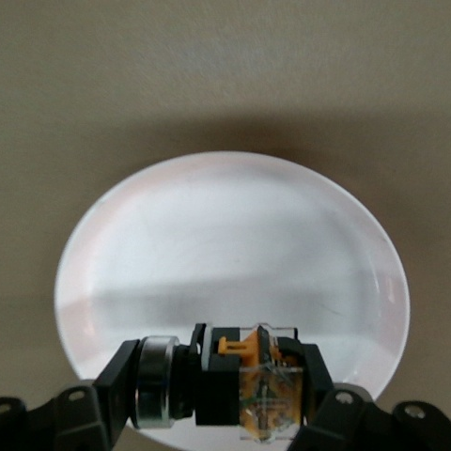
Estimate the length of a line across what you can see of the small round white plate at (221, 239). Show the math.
True span: about 17.4 cm
Edge pixels: (61, 258), (405, 281)
Apparent span = sqrt((405 - 61)^2 + (281 - 258)^2) = 345 px
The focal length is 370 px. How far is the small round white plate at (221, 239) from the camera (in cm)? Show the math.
Depth = focal length * true span / apparent span = 370 * 17.4 / 345 = 18.7 cm
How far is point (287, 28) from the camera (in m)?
0.16
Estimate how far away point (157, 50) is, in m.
0.17
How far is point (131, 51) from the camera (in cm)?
16.9
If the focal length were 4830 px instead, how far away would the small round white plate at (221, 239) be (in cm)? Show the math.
Depth = focal length * true span / apparent span = 4830 * 17.4 / 345 = 243.6 cm
